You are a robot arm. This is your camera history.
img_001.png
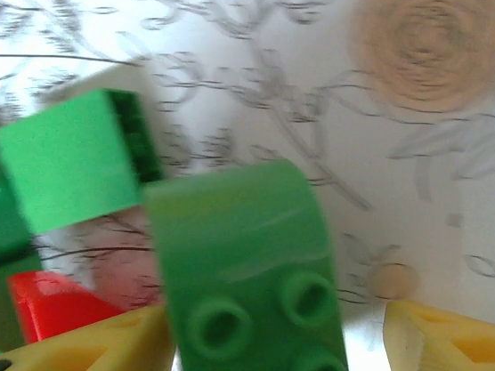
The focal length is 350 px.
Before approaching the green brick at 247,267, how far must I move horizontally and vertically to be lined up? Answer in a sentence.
The gripper is lined up with the green brick at 247,267 once it moves 0.7 cm left and 2.8 cm up.

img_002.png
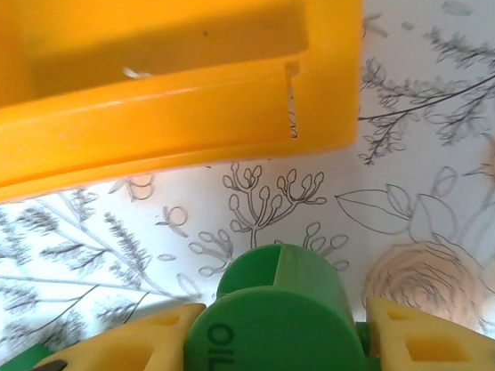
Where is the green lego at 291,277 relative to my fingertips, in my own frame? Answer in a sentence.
In the end effector's own frame, reaching the green lego at 291,277 takes a move of 0.2 cm right, 2.0 cm up and 0.7 cm back.

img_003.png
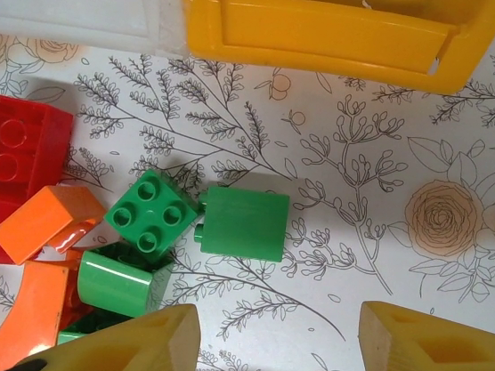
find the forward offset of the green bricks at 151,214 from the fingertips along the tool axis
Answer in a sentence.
Looking down the gripper's axis, the fingertips are behind the green bricks at 151,214 by 6.8 cm.

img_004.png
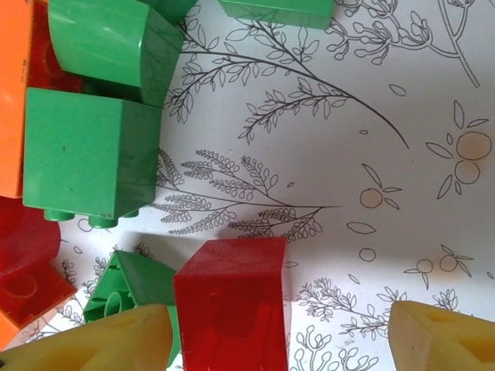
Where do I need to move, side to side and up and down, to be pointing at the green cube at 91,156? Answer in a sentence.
To point right at the green cube at 91,156, I need to shift 5.9 cm left and 3.5 cm up.

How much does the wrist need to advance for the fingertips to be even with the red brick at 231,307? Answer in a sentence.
Ignoring sideways offset, the red brick at 231,307 is ahead of the fingertips along the approach axis by 0.7 cm.

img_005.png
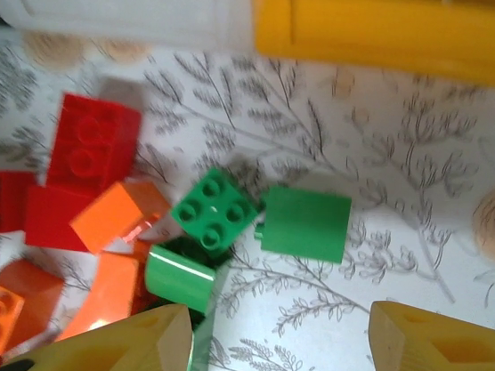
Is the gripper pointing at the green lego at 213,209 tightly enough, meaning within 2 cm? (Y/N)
N

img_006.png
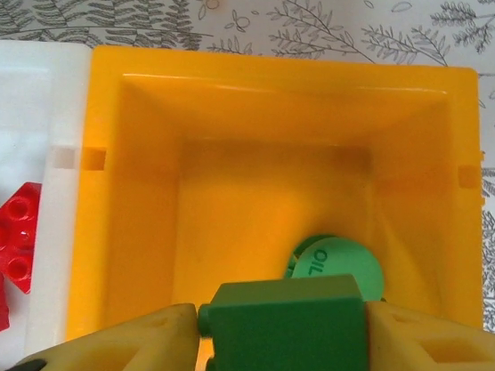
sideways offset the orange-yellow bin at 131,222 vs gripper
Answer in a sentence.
The left/right displacement of the orange-yellow bin at 131,222 relative to the tool tip is 5.1 cm left.

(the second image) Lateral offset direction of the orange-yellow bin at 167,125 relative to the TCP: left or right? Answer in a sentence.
Relative to the end effector, the orange-yellow bin at 167,125 falls on the left.

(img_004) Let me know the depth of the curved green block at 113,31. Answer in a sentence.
The distance between the lens and the curved green block at 113,31 is 10.4 cm.

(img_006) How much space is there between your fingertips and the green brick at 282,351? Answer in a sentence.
The green brick at 282,351 sits 1.1 cm from the gripper's fingertips.

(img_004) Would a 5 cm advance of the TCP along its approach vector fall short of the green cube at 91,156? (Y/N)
N

